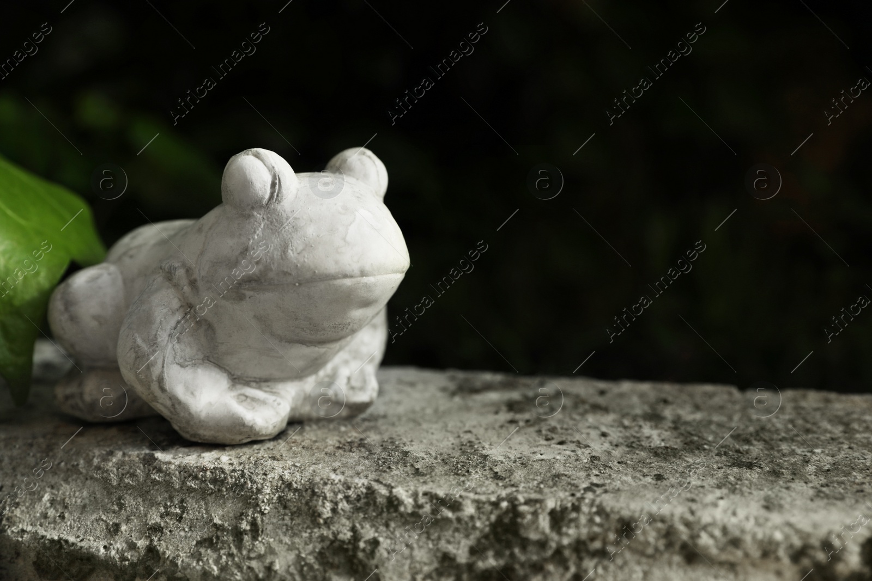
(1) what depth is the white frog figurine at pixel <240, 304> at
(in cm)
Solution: The camera is 36.7 centimeters from the white frog figurine at pixel <240, 304>.
